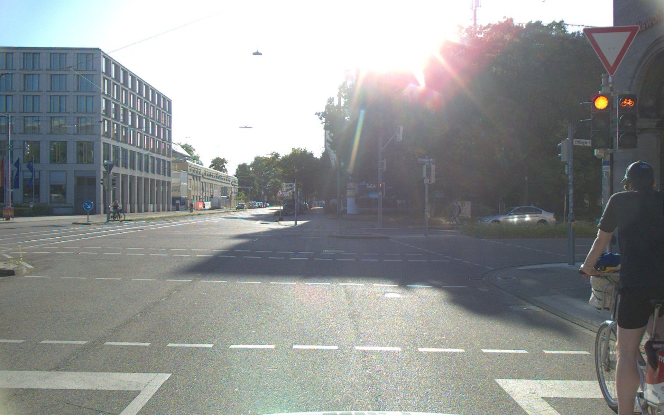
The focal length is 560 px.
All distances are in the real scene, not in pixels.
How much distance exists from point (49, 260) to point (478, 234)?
1708 centimetres

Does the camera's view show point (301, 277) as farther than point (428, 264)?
No

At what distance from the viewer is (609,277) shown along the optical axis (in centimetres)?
427

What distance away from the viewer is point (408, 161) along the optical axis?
143 ft

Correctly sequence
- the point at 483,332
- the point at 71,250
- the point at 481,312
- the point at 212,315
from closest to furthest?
the point at 483,332, the point at 212,315, the point at 481,312, the point at 71,250

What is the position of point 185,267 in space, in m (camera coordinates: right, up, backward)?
(-3.67, -1.47, -13.50)

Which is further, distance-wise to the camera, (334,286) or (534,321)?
(334,286)

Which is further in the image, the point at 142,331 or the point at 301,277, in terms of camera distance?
the point at 301,277

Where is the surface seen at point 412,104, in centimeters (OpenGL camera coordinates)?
(729, 924, -5416)

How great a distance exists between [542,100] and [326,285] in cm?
3731

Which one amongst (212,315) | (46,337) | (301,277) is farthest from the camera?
(301,277)

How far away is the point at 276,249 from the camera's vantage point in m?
19.0

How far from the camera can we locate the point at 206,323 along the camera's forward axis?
24.1 ft

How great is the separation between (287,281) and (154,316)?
4133mm

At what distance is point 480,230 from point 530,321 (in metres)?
17.1

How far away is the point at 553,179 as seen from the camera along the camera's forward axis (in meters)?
41.4

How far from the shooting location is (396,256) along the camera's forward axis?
1729cm

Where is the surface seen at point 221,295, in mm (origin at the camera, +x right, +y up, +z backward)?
(-1993, -1485, -9574)

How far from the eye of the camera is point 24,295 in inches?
358

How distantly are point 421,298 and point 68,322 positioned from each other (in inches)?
218

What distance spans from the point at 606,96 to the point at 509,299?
3612 mm

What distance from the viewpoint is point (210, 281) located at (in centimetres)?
1118

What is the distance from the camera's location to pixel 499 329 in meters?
7.37
